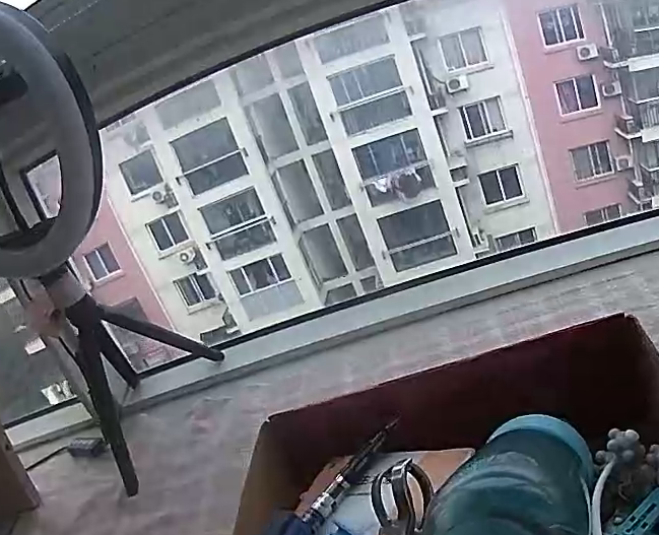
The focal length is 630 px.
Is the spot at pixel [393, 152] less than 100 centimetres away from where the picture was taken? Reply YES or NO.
YES

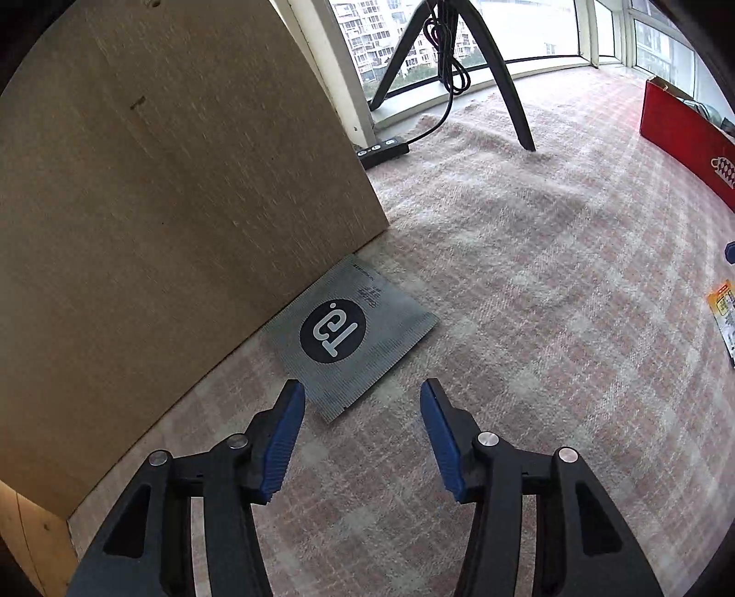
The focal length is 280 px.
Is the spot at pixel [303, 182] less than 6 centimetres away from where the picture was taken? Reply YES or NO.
NO

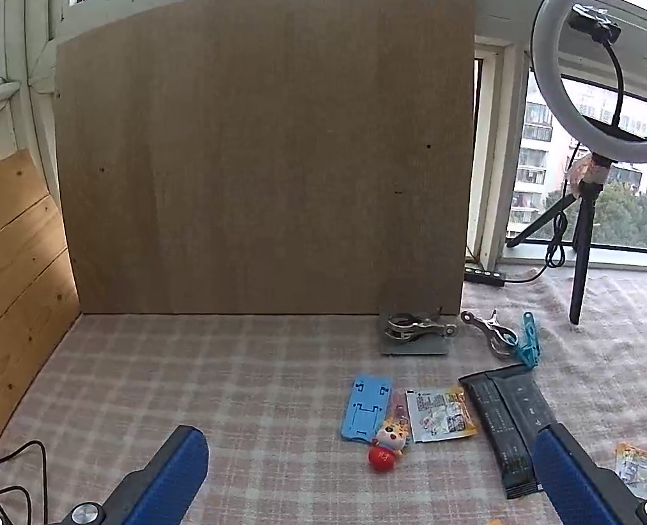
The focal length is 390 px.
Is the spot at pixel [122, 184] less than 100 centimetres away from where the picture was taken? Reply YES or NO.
YES

